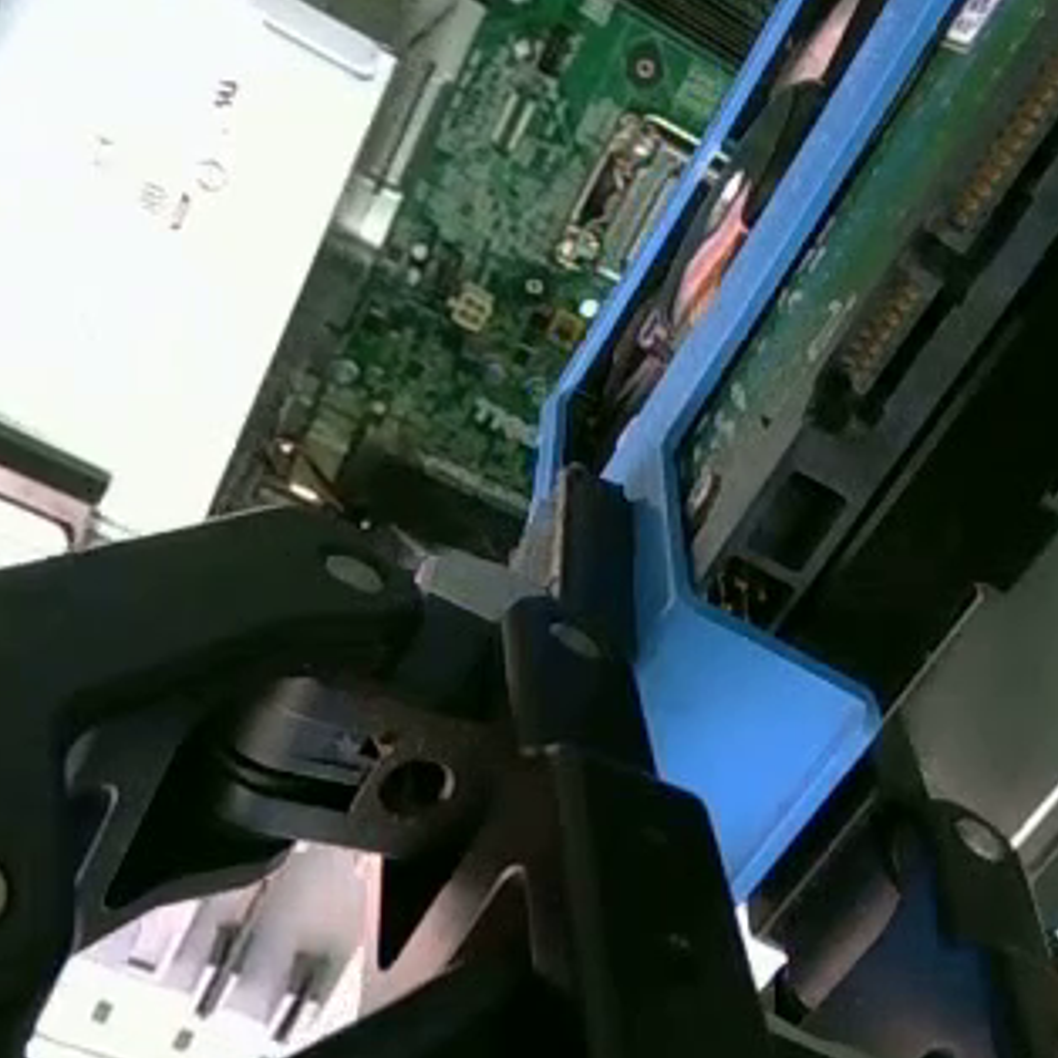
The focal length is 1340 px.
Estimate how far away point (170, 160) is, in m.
0.283
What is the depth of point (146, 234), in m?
0.291
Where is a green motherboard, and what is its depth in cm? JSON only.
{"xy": [571, 112], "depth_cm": 40.8}
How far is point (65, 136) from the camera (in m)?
0.280
